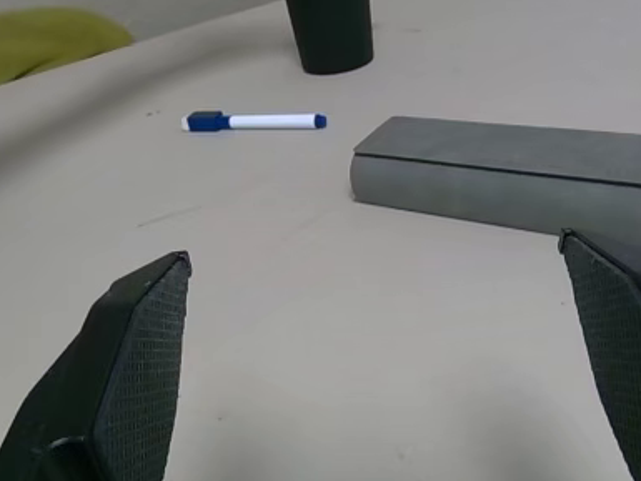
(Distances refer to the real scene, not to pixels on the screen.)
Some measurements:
- Distance from the spot at pixel (470, 190) to the spot at pixel (4, 303)? Reply in plain English.
- Estimated: 0.226 m.
- What's the depth to the spot at pixel (410, 27)? Reply in plain English.
- The spot at pixel (410, 27) sits about 0.575 m away.
- Ranking the spot at pixel (470, 190) and the spot at pixel (478, 322) by distance from the camera, which comes out farther? Reply in plain English.
- My answer is the spot at pixel (470, 190).
- I'd like the distance from the camera to the spot at pixel (483, 272). Reply in plain English.
- Somewhere near 0.275 m.
- I'm trying to figure out if the spot at pixel (4, 303) or the spot at pixel (330, 109) is closer to the camera. Which? Reply in plain English.
- the spot at pixel (4, 303)
- From this vantage point, how far off is the spot at pixel (307, 470)? Reply in plain English.
- Roughly 0.207 m.
- Report the point-to-point distance between the spot at pixel (330, 109) and the spot at pixel (483, 272). Reply in plain English.
- My estimate is 0.215 m.
- If I drew a straight line from the spot at pixel (307, 470) to the spot at pixel (478, 322), how long would it be? Reply in plain English.
- Close to 0.088 m.
